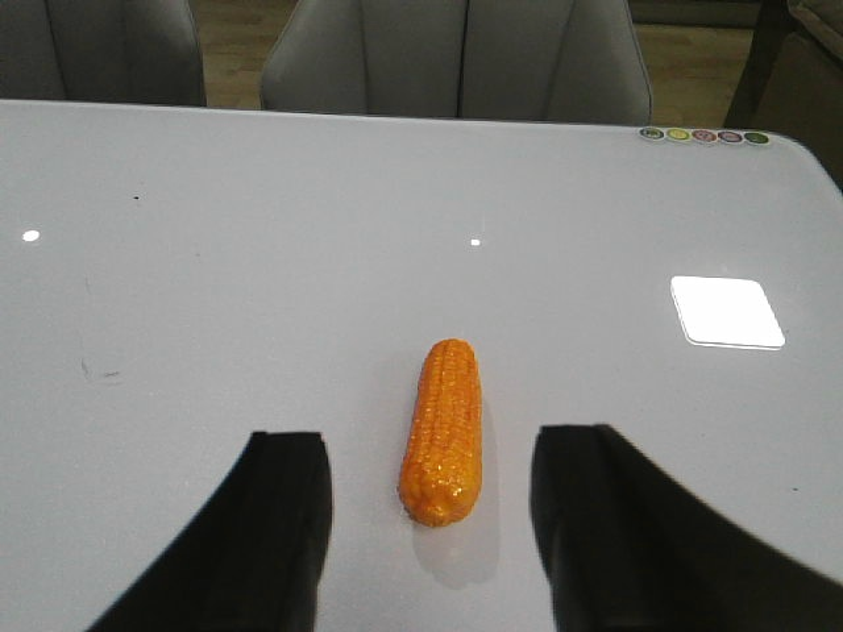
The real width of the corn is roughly 0.040 m.
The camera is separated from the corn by 0.349 m.
